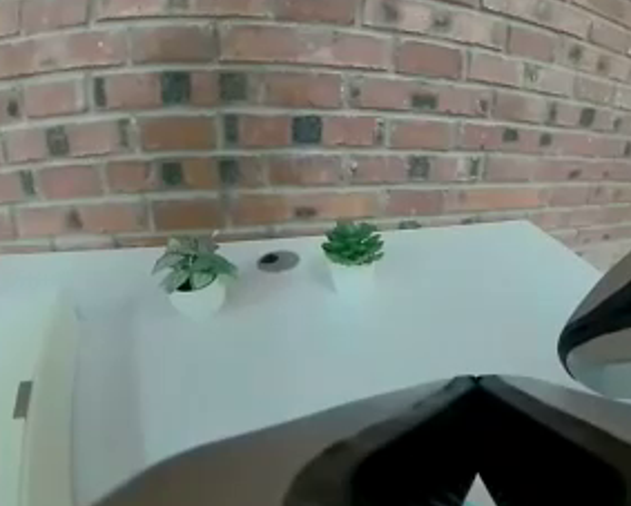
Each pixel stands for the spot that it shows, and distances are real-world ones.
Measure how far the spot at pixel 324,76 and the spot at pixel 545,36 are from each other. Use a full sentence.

The spot at pixel 324,76 and the spot at pixel 545,36 sit about 39.1cm from each other.

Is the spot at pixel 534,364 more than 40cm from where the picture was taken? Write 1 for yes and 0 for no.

0

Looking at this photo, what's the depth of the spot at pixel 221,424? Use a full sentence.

The depth of the spot at pixel 221,424 is 29.9cm.

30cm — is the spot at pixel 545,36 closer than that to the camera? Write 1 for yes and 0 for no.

0

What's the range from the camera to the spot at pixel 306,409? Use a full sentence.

The distance between the lens and the spot at pixel 306,409 is 30.4cm.

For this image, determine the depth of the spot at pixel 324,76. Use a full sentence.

The depth of the spot at pixel 324,76 is 46.0cm.

